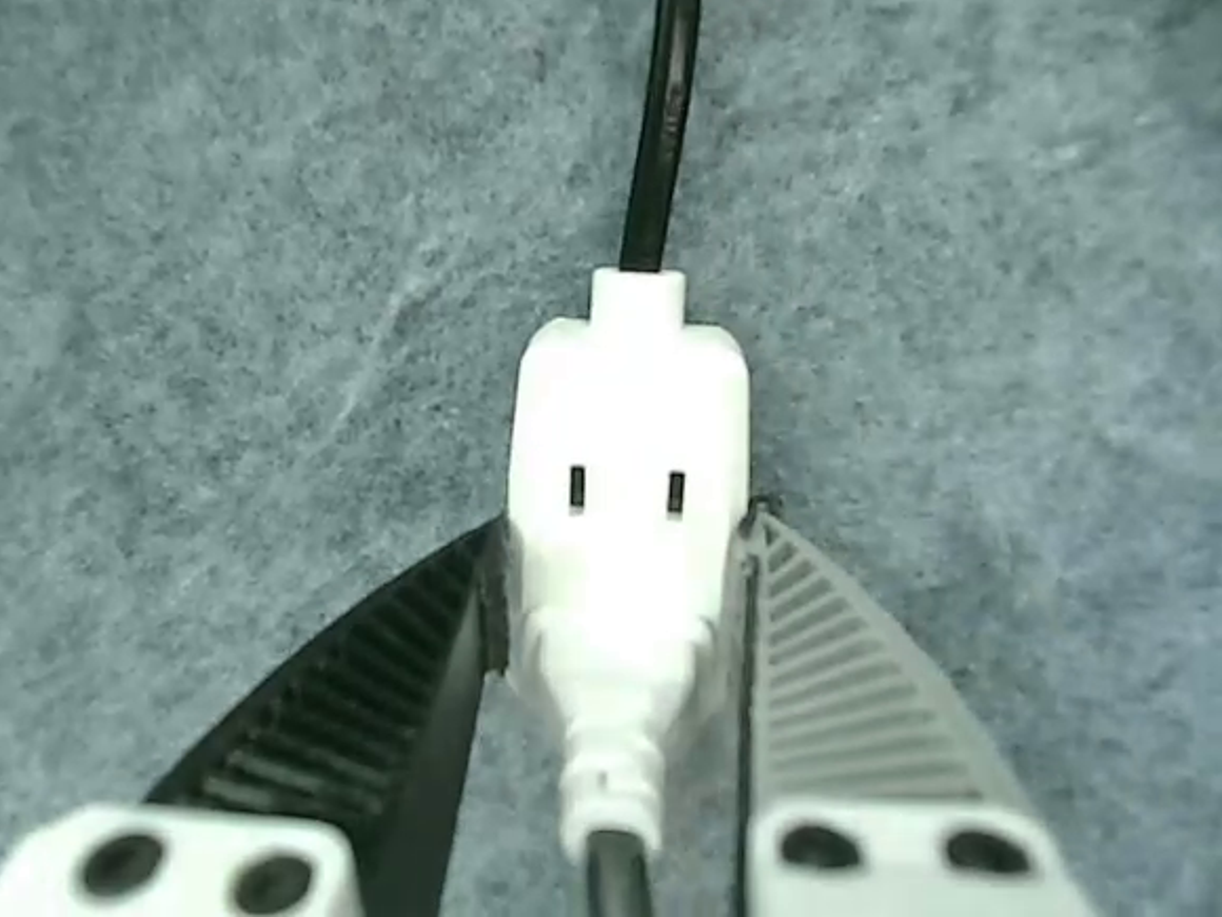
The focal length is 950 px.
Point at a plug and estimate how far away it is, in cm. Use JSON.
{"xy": [628, 443], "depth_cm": 11.3}
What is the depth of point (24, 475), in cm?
14.1
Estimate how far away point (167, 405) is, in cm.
13.6
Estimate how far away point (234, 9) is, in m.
0.121
